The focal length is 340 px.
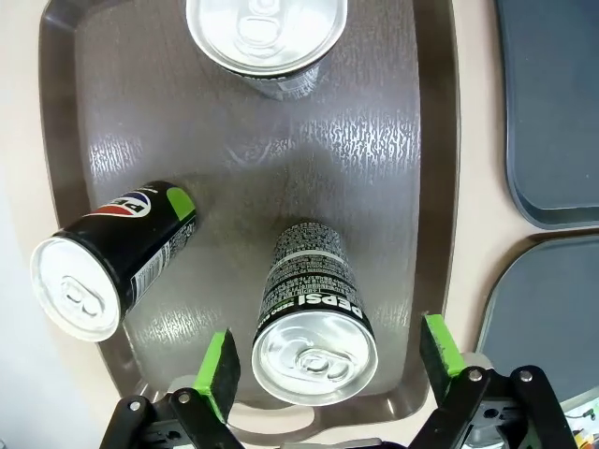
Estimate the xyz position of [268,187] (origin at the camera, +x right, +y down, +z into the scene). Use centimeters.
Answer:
(-2.1, -2.8, 22.7)

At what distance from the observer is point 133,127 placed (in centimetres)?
21.3

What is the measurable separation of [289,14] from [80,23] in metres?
0.208

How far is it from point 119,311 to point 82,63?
0.194 meters

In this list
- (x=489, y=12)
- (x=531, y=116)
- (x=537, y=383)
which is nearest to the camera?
(x=537, y=383)

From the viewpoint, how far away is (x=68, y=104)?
0.200 m

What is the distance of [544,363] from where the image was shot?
291mm

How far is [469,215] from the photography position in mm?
237

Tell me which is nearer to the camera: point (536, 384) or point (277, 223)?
point (536, 384)

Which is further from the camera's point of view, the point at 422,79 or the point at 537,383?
the point at 422,79

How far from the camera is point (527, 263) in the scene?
0.817 ft

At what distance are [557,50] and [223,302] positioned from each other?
0.344 metres

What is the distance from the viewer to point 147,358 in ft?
0.925

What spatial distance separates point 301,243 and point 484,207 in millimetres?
149

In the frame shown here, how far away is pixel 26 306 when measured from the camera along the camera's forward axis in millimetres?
276

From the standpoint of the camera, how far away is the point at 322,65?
200 mm

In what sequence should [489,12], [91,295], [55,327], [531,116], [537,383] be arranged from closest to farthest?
1. [537,383]
2. [91,295]
3. [489,12]
4. [531,116]
5. [55,327]

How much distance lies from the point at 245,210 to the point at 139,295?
0.342 feet

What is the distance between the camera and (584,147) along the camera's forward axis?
0.701 feet

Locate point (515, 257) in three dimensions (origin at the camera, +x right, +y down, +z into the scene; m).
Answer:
(0.184, 0.024, 0.249)

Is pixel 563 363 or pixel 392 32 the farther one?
pixel 563 363

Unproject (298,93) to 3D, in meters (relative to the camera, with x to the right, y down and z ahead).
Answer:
(-0.001, -0.087, 0.206)

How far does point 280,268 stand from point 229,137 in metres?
0.101
